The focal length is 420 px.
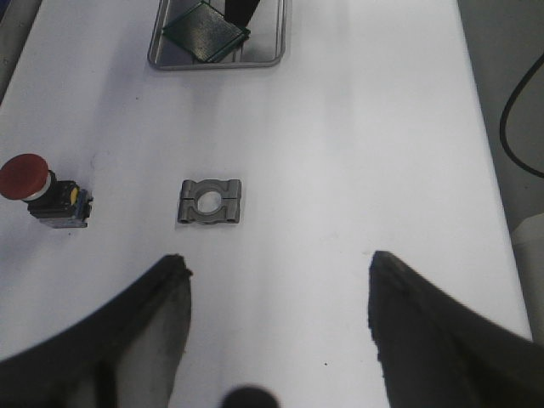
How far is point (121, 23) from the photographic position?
1.565 ft

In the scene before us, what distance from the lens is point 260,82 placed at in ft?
1.392

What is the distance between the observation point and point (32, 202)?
325 mm

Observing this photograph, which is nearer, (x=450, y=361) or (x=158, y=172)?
(x=450, y=361)

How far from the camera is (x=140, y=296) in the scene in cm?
8.7

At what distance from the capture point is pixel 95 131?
0.415 meters

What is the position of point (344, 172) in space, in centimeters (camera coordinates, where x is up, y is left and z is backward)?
(1.3, -6.4, -37.0)

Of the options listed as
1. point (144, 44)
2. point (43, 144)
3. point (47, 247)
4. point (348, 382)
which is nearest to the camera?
point (348, 382)

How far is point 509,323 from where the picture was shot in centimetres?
30.5

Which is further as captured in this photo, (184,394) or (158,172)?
(158,172)

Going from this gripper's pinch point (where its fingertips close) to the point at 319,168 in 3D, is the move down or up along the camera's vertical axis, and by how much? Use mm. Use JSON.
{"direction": "up", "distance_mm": 49}

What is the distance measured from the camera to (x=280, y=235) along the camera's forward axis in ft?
1.149

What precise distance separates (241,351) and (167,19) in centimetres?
35.9

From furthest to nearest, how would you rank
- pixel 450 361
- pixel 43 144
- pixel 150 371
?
1. pixel 43 144
2. pixel 150 371
3. pixel 450 361

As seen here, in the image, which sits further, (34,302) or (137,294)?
(34,302)

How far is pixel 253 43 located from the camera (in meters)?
0.445

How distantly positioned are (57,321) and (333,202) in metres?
0.242

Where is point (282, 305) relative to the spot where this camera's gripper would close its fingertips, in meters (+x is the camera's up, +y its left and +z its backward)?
(-0.059, -0.008, -0.209)

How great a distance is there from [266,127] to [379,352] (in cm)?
30.9

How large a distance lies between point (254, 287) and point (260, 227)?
51 mm

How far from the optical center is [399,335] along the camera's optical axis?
0.320ft

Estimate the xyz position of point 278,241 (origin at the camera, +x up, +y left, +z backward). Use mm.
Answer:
(-46, -5, -348)

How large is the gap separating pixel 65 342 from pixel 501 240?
33.9 cm

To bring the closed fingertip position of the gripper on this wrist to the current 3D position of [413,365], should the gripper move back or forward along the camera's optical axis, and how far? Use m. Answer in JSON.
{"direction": "back", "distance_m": 0.026}

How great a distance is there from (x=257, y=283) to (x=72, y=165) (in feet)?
0.698

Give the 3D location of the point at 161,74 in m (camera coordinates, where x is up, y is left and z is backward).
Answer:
(0.117, 0.117, -0.440)

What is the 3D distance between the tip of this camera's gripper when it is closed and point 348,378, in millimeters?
217
